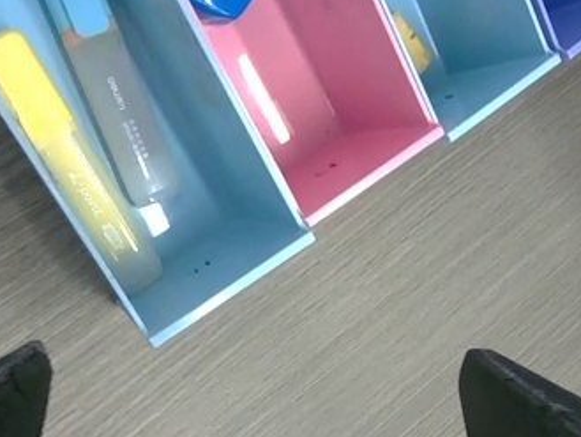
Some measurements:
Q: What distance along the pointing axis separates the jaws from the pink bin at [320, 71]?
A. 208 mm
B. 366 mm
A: A
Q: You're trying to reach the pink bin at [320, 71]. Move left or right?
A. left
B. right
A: B
